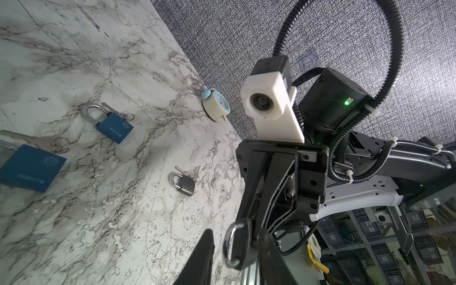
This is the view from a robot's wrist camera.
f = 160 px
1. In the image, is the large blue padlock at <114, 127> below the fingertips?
no
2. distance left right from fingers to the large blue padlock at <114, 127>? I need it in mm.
left 177 mm
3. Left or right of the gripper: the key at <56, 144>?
left
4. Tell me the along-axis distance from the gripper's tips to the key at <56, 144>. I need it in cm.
around 10.8 cm
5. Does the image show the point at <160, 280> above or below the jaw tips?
below
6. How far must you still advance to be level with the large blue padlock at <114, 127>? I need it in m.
around 0.165 m
